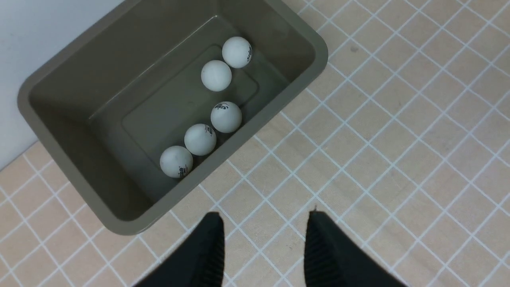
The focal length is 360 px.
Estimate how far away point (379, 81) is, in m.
0.484
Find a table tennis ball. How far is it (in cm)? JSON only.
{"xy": [216, 73], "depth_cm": 46.0}
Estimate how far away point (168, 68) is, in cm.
50.7
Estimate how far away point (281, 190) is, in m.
0.453
